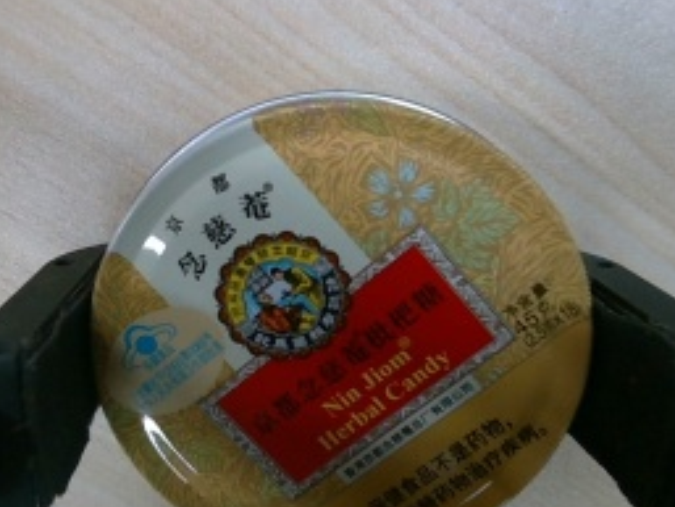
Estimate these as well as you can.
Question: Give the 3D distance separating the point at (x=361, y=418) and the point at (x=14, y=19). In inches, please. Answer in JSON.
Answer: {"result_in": 3.2}

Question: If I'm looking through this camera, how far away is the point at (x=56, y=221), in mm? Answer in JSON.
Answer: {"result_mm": 96}

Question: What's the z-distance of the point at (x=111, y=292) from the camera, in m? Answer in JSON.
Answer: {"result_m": 0.068}

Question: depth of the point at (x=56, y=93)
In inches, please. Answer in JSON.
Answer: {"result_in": 3.5}

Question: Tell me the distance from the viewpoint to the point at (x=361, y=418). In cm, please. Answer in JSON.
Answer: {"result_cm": 7.3}

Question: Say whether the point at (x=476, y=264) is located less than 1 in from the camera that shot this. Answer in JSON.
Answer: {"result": false}

